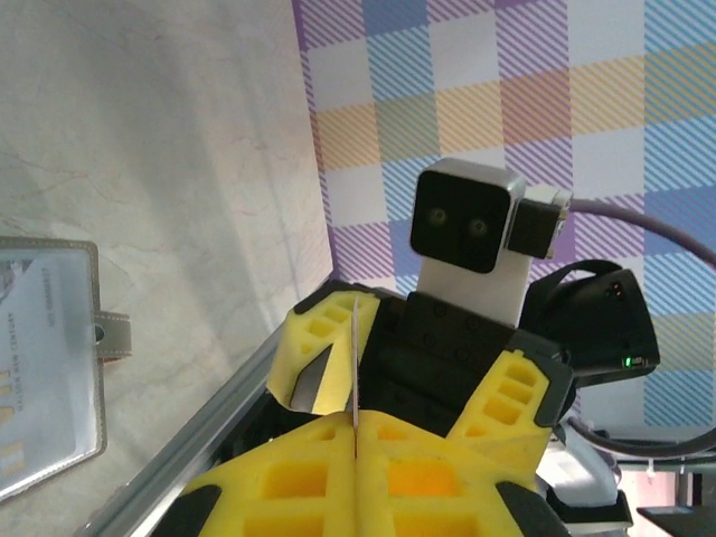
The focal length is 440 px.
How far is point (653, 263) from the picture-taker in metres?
0.604

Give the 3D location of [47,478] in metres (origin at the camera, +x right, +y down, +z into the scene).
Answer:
(-0.127, 0.087, 0.181)

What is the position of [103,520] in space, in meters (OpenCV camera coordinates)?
(-0.123, 0.125, 0.216)

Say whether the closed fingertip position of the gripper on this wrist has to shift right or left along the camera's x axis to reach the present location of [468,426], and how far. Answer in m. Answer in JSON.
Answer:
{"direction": "right", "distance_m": 0.034}

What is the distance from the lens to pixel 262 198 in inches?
16.70

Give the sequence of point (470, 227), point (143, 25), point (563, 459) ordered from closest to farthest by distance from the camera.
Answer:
point (470, 227) < point (143, 25) < point (563, 459)

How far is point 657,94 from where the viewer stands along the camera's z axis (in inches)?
22.08

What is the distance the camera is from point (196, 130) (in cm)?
32.3

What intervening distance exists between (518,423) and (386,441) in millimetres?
76

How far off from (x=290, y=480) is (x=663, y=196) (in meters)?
0.685

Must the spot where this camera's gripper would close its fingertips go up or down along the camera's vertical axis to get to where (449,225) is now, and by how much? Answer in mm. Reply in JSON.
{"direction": "up", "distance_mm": 54}

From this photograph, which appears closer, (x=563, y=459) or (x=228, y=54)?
(x=563, y=459)

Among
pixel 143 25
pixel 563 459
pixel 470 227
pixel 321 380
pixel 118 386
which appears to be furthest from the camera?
pixel 563 459

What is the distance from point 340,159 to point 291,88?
0.547 ft

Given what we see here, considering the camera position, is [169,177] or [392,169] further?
[392,169]

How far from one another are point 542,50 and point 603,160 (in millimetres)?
169

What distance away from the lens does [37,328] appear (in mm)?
177

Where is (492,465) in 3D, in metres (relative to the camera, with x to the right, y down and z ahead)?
(0.022, 0.030, 0.067)

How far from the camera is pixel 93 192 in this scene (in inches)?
8.88

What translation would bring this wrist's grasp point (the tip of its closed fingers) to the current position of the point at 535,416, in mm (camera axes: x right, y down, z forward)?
(57, 11, 45)

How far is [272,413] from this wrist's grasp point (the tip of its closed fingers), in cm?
30.4

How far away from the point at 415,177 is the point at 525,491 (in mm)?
623

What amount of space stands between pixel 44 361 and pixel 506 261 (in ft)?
0.648

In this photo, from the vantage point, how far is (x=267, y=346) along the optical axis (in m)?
0.407

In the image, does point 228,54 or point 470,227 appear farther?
point 228,54

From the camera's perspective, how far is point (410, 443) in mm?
75

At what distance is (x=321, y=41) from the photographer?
0.638 m
